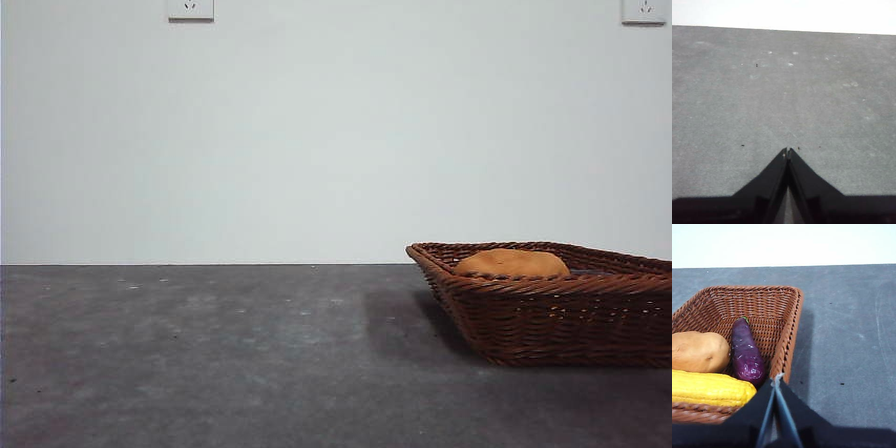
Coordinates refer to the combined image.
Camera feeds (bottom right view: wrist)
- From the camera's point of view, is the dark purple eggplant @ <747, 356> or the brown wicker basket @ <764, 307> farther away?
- The brown wicker basket, I'd say.
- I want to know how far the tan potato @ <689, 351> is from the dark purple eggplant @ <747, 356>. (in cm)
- Around 6.5cm.
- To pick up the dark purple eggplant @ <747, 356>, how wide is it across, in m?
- I'd say 0.035m.
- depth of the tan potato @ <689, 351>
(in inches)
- Approximately 9.8in.
